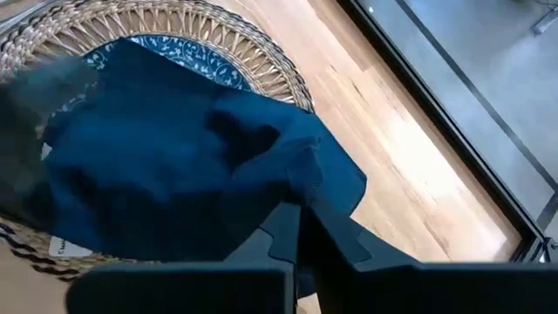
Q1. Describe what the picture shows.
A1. A dark gripper reaches toward a blue cloth draped over a blue patterned plate and a woven mat on a light wooden surface, with a grey floor visible beyond a black edge.

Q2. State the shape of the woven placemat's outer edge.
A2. Its outer edge is curved, as if round.

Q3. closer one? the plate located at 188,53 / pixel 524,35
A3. plate located at 188,53

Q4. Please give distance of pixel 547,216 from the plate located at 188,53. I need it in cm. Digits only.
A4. 226.8

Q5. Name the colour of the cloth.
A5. The cloth is dark blue.

